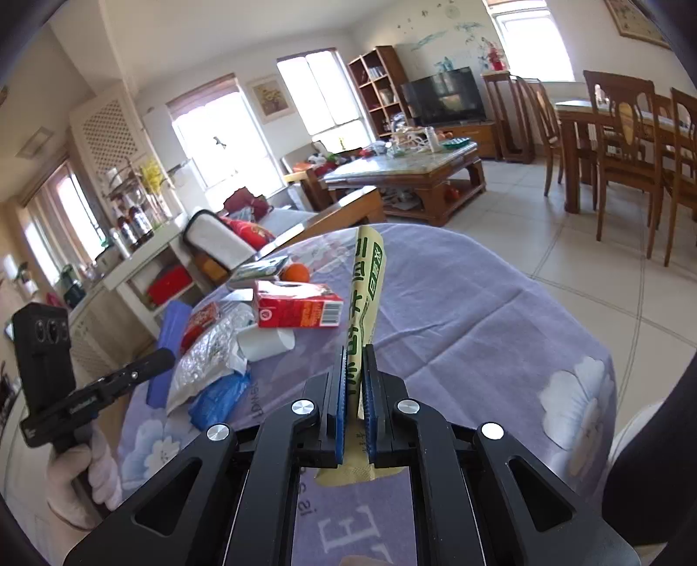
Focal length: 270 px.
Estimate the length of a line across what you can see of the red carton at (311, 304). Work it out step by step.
Physical span ≈ 8.8 cm
Endpoints: (255, 304), (342, 304)
Apparent span = 342 - 255 = 87 px
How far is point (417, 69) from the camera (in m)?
2.824
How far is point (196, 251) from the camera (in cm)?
98.6
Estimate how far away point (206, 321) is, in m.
0.353
